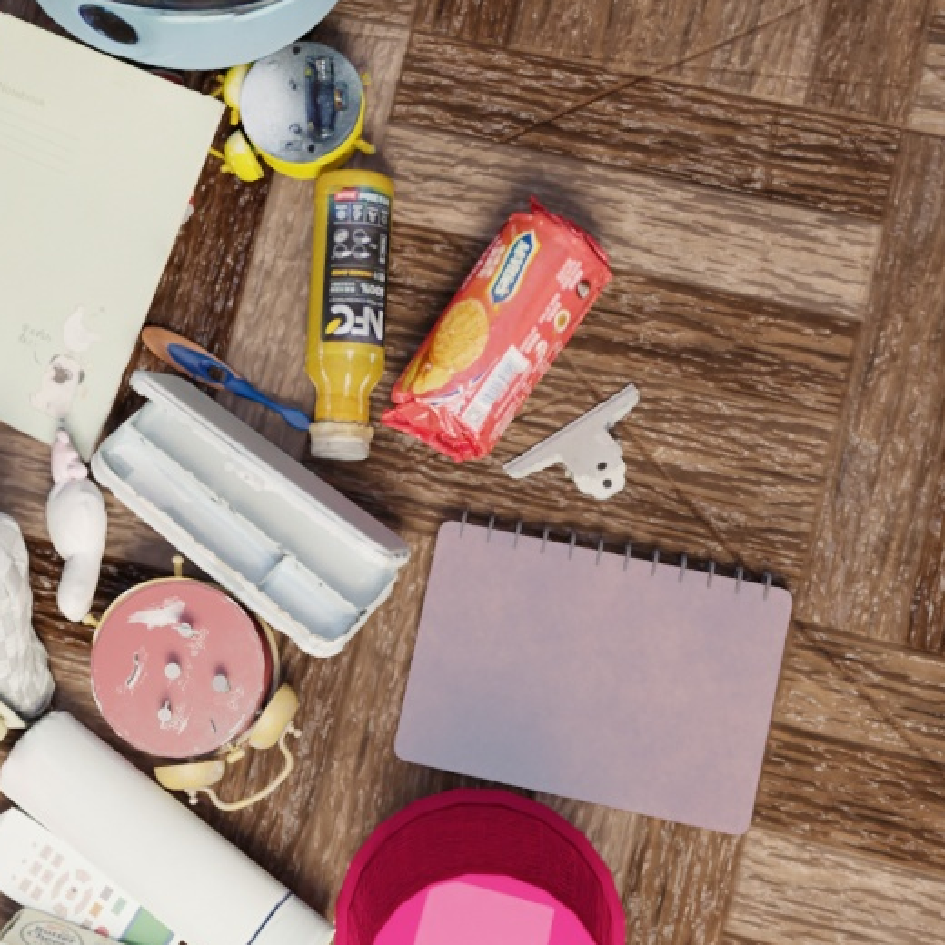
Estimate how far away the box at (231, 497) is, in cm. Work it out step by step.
Edge pixels: (130, 378), (394, 584)
True span ≈ 21.1 cm
Span in the image = √((394 - 130)² + (584 - 378)²) = 335 px
Focal length ≈ 1670 px
Depth = focal length · true span / span in the image = 1670 · 21.1 / 335 = 105.2 cm
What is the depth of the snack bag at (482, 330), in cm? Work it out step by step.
Edge pixels: (576, 224), (428, 446)
True span ≈ 17.2 cm
Span in the image = √((576 - 428)² + (446 - 224)²) = 267 px
Depth = focal length · true span / span in the image = 1670 · 17.2 / 267 = 107.6 cm
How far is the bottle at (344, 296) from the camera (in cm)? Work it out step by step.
Edge pixels: (354, 168), (340, 461)
True span ≈ 19.2 cm
Span in the image = √((354 - 340)² + (461 - 168)²) = 293 px
Depth = focal length · true span / span in the image = 1670 · 19.2 / 293 = 109.4 cm
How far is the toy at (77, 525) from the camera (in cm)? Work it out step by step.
Edge pixels: (68, 432), (68, 620)
True span ≈ 12.3 cm
Span in the image = 620 - 432 = 188 px
Depth = focal length · true span / span in the image = 1670 · 12.3 / 188 = 109.3 cm
